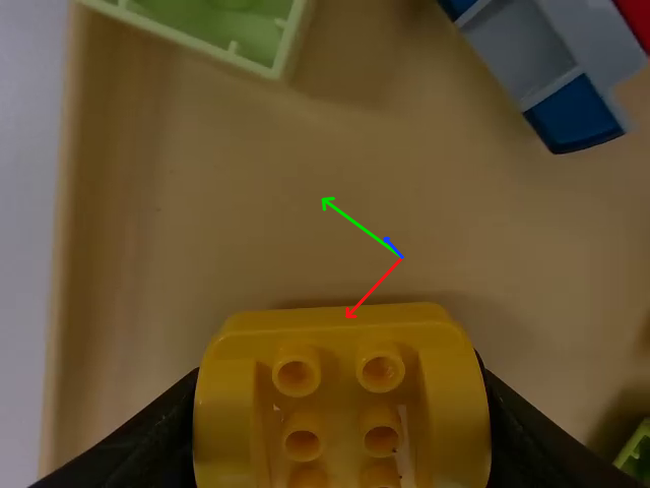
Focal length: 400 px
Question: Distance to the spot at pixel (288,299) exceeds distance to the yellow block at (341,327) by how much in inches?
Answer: 0.8 inches.

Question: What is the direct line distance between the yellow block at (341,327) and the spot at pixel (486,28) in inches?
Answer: 2.4 inches.

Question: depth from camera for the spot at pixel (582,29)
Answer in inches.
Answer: 2.6 inches.

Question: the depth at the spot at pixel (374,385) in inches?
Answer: 2.9 inches.

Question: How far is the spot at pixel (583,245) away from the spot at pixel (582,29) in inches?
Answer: 2.0 inches.

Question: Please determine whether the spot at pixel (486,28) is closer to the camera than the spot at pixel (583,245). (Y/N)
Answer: Y.

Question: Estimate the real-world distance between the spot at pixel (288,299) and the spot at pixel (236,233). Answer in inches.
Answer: 0.8 inches.

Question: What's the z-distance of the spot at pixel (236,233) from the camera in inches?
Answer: 3.6 inches.

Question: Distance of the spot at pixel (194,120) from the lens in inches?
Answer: 3.3 inches.

